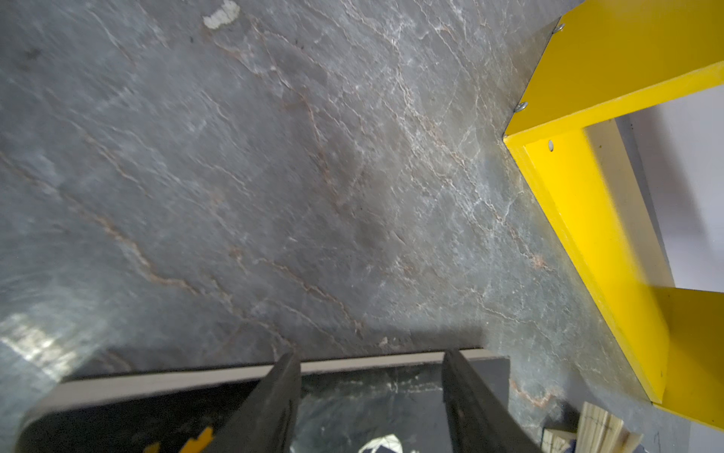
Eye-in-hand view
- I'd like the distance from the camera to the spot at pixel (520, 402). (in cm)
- It's roughly 20.8 centimetres from the lens.
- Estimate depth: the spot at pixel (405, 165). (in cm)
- The spot at pixel (405, 165) sits about 15.5 centimetres away.
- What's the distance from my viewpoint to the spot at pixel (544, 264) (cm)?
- The camera is 23.7 centimetres from the spot at pixel (544, 264).
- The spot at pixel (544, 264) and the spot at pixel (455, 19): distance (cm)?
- roughly 20.8 centimetres
